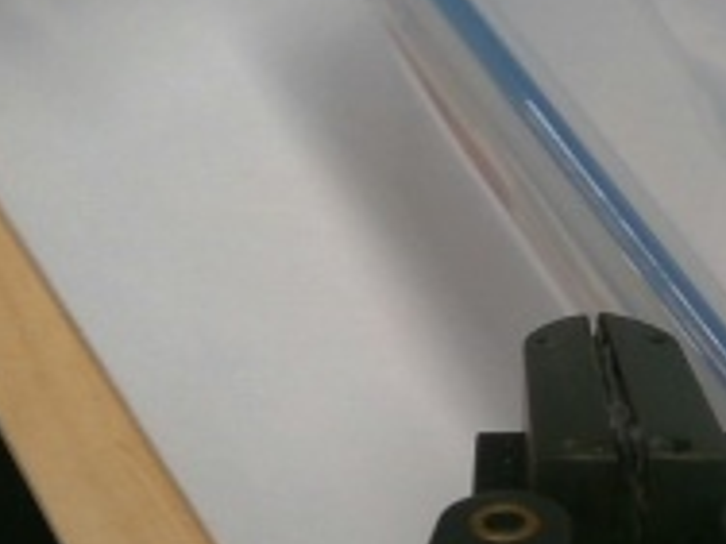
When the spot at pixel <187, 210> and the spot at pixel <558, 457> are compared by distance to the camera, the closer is the spot at pixel <558, 457>.
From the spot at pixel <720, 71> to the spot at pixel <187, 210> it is 13.9 centimetres.
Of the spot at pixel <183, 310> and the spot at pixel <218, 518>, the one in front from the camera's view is the spot at pixel <218, 518>.
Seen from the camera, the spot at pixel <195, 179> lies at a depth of 23.0 centimetres.
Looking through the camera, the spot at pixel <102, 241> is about 22.7 centimetres away.
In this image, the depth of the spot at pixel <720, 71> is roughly 20.3 centimetres.
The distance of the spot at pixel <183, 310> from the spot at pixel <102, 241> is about 3.3 centimetres.
